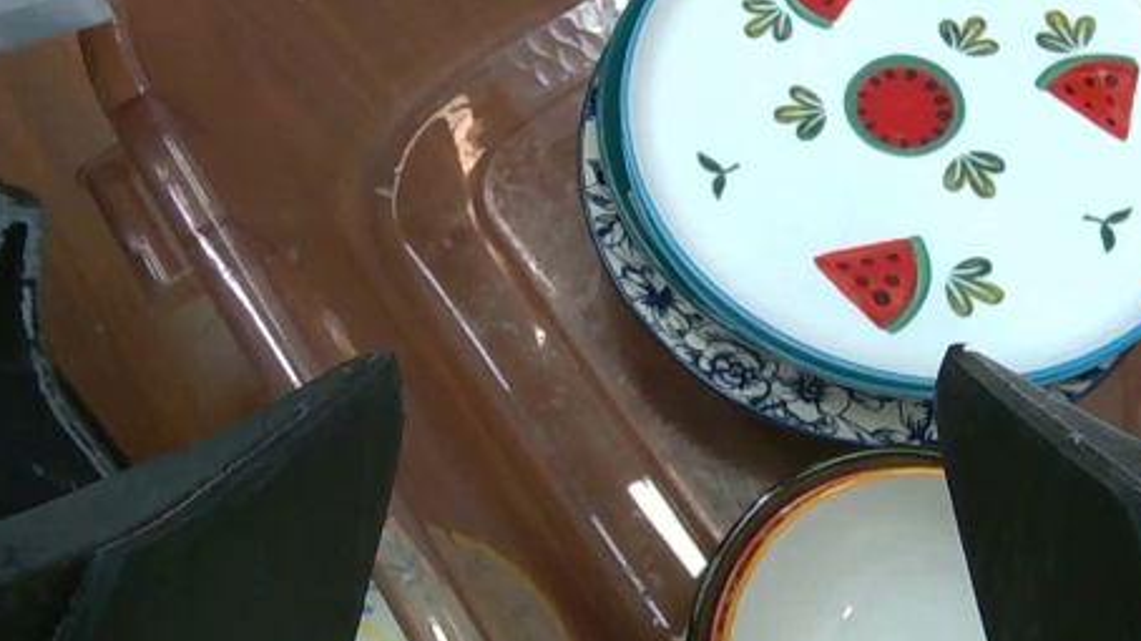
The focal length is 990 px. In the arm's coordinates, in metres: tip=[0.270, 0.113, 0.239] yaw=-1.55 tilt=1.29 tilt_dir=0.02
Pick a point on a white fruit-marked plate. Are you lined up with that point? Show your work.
White fruit-marked plate: at (926, 114)
Going straight down, the gripper lands at: (667, 554)
Offset right in the image ≈ 0.089 m
Offset up in the image ≈ 0.137 m
Image right, in the arm's axes = (cos(yaw), sin(yaw)) = (cos(-1.55), sin(-1.55)) = (0.021, -1.000)
Image up, in the arm's axes = (-sin(yaw), cos(yaw)) = (1.000, 0.021)
Move = offset right × image right + offset up × image up = 0.089 × (0.021, -1.000) + 0.137 × (1.000, 0.021) = (0.139, -0.086) m
New position = tip + move = (0.270, 0.113) + (0.139, -0.086) = (0.409, 0.027) m
Distance to move = √(0.139² + (-0.086)²) = 0.163 m
Lined up (within 0.02 m)? 0.163 ≥ 0.02, so no
